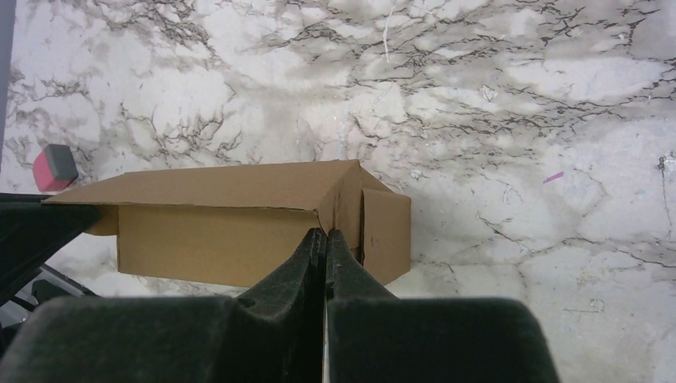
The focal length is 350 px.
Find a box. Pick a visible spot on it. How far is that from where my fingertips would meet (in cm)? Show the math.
Where the fingertips would meet: pixel (327, 237), depth ≈ 14.9 cm
Box: pixel (210, 225), depth ≈ 21.2 cm
Forward = object depth - fingertip depth = 21.2 - 14.9 = 6.3 cm
Right of the fingertips ≈ -7.5 cm
Down from the fingertips ≈ 0.1 cm
Total distance = √(forward² + right² + down²) = √(6.3² + (-7.5)² + 0.1²) = 9.8 cm
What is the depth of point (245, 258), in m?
0.205
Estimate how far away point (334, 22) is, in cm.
26.4
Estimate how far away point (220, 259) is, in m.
0.211
